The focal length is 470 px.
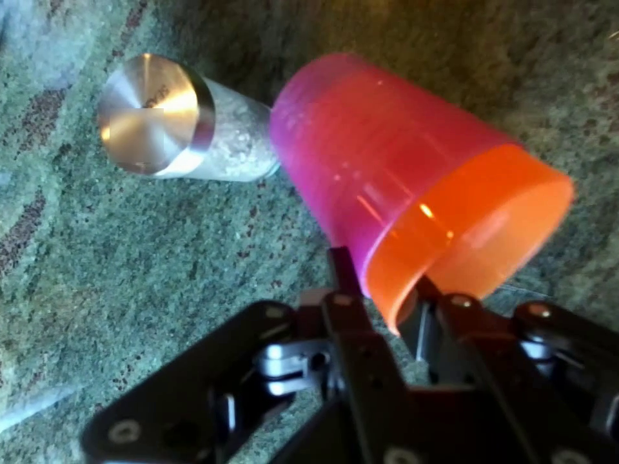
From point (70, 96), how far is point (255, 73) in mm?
127

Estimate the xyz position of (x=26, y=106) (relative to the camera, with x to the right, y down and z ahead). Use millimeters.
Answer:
(-186, -83, 302)

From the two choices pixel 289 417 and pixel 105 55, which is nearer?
pixel 289 417

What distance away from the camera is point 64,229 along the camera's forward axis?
29.9 centimetres

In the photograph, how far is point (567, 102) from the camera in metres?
0.210

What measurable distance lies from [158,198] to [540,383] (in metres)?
0.232

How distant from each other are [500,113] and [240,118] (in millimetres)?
119

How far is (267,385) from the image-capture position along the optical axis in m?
0.120

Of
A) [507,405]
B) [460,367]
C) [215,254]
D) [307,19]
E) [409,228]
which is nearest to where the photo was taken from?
[507,405]

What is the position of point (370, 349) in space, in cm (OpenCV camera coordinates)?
(1.3, 2.5, 10.0)

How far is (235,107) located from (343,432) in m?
0.132

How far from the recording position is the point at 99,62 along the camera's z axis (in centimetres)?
28.2

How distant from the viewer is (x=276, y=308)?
4.90 inches

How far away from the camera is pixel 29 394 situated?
318mm

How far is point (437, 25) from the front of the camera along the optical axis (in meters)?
0.224

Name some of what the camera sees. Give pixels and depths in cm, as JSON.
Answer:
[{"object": "silver-lidded jar", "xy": [151, 116], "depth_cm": 15.5}]

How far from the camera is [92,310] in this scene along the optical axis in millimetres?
296

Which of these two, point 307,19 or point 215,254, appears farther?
point 215,254
